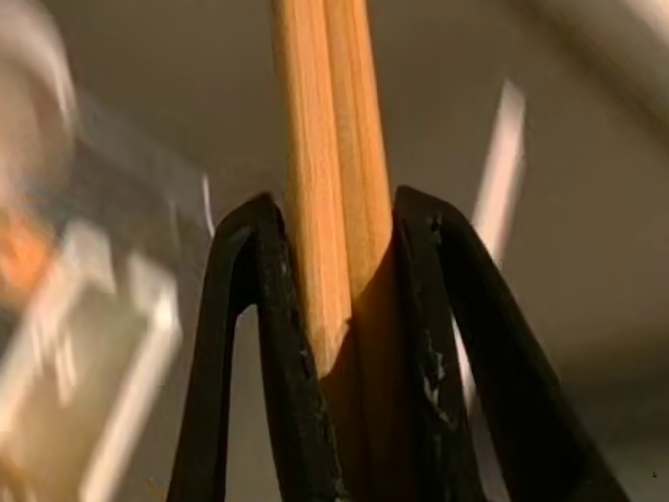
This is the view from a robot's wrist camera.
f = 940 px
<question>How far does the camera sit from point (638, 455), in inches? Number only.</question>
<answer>32.9</answer>
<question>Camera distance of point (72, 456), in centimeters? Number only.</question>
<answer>52.5</answer>
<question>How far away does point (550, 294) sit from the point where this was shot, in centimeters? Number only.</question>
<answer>75.4</answer>
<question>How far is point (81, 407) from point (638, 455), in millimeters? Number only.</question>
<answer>518</answer>
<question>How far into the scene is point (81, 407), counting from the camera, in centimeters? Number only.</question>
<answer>52.9</answer>
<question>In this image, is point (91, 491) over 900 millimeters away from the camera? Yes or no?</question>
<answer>no</answer>
